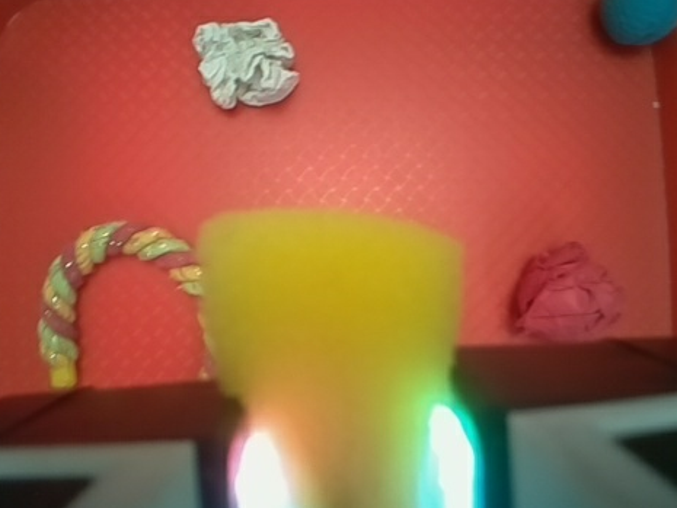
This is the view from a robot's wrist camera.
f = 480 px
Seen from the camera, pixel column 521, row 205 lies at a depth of 25.7 cm.
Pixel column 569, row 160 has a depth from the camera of 25.7 cm.
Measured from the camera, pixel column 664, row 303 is 25.7 cm away.
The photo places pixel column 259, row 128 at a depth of 25.6 cm.
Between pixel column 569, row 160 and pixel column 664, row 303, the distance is 9.6 cm.
